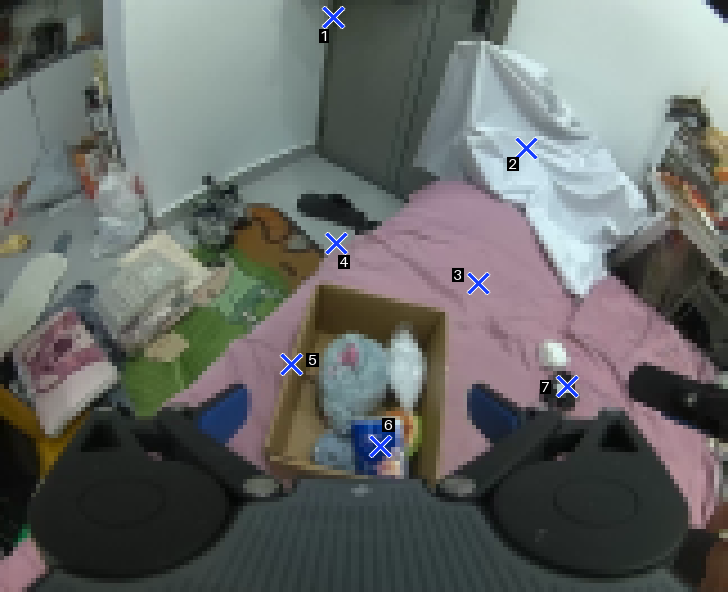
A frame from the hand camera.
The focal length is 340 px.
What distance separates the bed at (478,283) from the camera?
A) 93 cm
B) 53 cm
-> B)
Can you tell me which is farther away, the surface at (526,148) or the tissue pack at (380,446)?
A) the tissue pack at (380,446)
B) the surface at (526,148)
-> B)
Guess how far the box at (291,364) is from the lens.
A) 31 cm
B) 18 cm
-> A)
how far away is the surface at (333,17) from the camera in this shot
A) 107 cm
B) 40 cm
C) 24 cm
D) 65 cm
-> A)
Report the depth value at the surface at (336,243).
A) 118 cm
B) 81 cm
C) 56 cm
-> A)
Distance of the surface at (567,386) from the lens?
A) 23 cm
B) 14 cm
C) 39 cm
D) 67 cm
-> C)
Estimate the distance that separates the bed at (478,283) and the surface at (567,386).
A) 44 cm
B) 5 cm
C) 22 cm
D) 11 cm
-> C)
